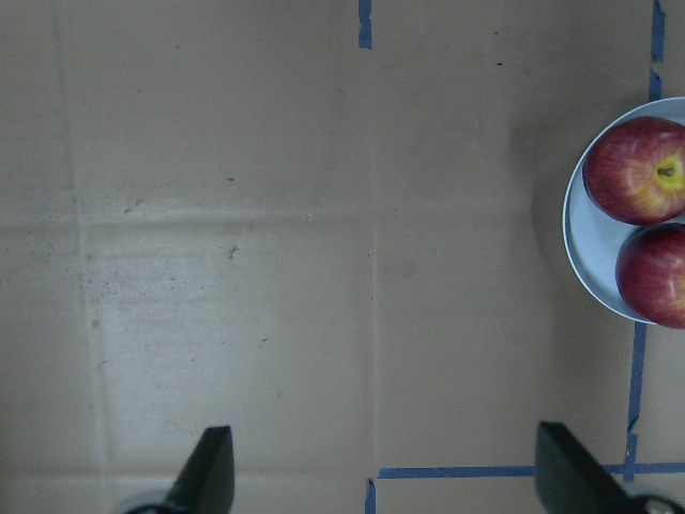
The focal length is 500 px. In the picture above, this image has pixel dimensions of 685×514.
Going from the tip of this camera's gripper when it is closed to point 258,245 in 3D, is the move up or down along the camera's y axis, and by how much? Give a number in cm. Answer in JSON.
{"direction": "up", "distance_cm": 6.9}

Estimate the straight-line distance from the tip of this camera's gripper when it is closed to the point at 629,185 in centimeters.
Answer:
28.3

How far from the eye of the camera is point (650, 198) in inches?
13.44

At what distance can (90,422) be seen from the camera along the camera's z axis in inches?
17.67

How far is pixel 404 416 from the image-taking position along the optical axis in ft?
1.458

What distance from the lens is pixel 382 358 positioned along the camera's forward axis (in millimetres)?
436

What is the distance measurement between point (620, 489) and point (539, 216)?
0.331m

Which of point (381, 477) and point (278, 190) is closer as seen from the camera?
point (278, 190)

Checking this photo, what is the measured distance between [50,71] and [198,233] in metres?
0.176

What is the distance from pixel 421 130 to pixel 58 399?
397 mm

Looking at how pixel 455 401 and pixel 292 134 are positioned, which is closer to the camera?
pixel 292 134

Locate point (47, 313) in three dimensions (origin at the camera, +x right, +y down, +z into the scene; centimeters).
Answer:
(-25.9, 4.8, 43.4)

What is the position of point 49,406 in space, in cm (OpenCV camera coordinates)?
(-26.6, 13.3, 44.7)

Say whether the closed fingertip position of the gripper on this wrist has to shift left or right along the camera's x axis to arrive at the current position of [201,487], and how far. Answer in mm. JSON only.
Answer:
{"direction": "left", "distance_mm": 45}

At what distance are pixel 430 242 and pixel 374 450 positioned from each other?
195 mm

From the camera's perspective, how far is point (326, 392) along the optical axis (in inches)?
17.40

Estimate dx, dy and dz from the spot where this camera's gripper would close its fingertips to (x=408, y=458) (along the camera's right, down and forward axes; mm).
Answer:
(46, 124, 290)

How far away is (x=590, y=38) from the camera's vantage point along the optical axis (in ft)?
1.288

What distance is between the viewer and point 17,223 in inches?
16.63

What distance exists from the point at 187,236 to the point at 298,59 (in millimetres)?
172

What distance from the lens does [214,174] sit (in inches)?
16.29

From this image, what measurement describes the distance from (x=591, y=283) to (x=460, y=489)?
0.220 m

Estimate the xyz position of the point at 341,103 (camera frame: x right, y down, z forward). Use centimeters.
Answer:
(-0.2, -12.6, 40.3)

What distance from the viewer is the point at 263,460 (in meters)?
0.453

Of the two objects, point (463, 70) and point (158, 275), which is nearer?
point (463, 70)
